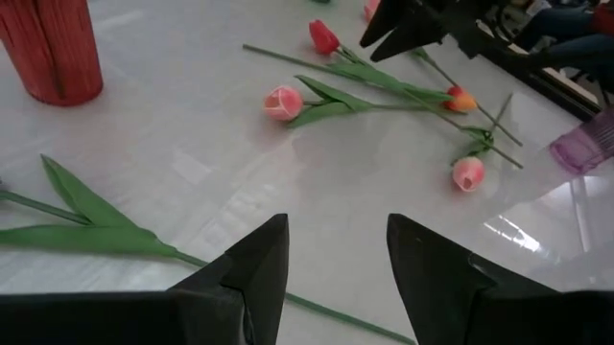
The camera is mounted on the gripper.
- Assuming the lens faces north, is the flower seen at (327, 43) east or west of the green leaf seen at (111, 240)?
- East
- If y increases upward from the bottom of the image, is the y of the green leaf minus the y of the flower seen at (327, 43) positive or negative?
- Negative
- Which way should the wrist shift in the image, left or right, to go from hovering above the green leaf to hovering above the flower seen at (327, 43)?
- Right
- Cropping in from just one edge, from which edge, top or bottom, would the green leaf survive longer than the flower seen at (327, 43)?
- Top
